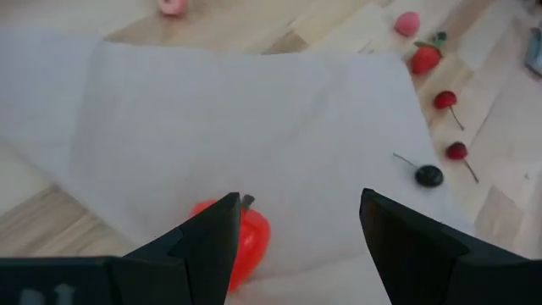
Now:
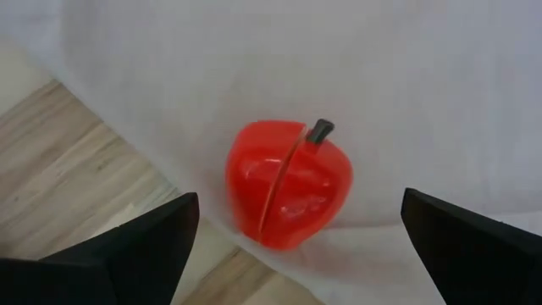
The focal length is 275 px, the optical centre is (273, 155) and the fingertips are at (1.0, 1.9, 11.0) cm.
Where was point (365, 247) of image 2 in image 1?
[287, 292]
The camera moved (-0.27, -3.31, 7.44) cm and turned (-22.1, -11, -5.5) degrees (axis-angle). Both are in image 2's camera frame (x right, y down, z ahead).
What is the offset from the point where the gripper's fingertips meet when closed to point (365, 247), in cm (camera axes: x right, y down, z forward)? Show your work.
In image 1: (287, 292)
Lens distortion: small
Without the rotation = (287, 292) rotated by (22.1, 11, 5.5) degrees = (330, 181)
Disparity in y = 181 − 247 = -66 px
Pixels from centre = 181 − 155 = 26 px
Depth = (focal length × move down − pixels from centre × move ahead) ÷ disparity = (275 × (-3.31) − 26 × 7.44) ÷ (-66) = (-910.25 − 193.44) ÷ (-66) = -1103.69 ÷ (-66) = 16.7 cm
Right of the camera = (x − centre x) × depth ÷ focal length = (365 − 273) × 16.7 ÷ 275 = 5.6 cm
Down from the camera = (y − centre y) × depth ÷ focal length = (247 − 155) × 16.7 ÷ 275 = 5.6 cm
From the fingertips = (right, down, depth) − fingertips = (5.6, 5.6, 16.7) − (1.0, 1.9, 11.0) = (4.6, 3.7, 5.7) cm
Between the fingers? no
